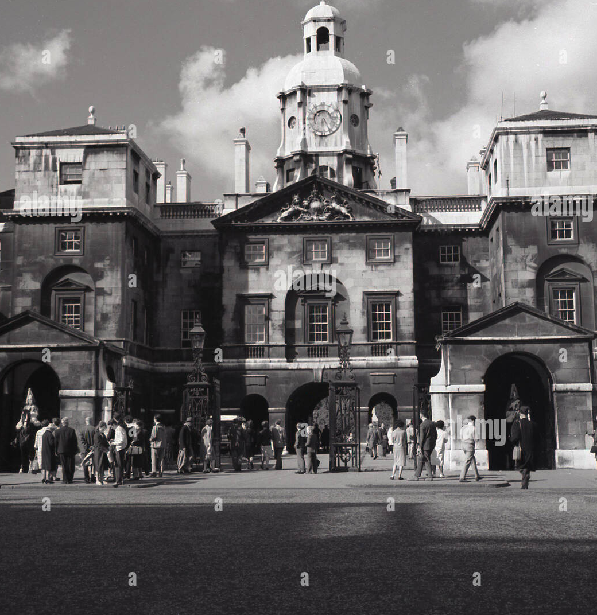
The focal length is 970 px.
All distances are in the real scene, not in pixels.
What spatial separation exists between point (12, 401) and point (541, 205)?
24.8 metres

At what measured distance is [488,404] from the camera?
32.6m

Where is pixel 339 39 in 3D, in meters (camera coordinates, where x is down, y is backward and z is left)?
(-16.37, -59.02, -2.51)

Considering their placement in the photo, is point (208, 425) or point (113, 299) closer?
point (208, 425)

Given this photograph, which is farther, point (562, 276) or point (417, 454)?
point (562, 276)

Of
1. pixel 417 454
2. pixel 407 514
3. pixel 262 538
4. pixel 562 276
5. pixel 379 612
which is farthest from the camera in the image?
pixel 562 276

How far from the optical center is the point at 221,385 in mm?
47245

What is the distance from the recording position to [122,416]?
29.4 m

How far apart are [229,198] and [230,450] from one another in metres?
17.3

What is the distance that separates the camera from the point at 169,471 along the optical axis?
31.6 m

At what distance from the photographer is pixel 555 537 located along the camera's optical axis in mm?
12132

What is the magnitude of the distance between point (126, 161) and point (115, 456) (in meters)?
24.5

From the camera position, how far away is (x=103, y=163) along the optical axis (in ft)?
151

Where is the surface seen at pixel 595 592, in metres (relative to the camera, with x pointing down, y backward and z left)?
(2.46, -8.30, -2.56)

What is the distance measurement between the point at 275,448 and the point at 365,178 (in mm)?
25576

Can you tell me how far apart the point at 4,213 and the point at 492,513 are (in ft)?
116

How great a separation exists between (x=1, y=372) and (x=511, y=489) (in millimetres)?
17115

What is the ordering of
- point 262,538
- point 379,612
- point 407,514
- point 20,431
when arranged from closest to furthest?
point 379,612 → point 262,538 → point 407,514 → point 20,431

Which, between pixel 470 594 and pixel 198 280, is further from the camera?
pixel 198 280

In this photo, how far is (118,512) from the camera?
53.7ft

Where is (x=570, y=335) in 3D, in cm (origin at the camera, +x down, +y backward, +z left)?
(86, -2966, -838)

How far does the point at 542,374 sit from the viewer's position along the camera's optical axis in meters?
31.1

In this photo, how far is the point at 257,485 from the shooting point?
79.4 feet
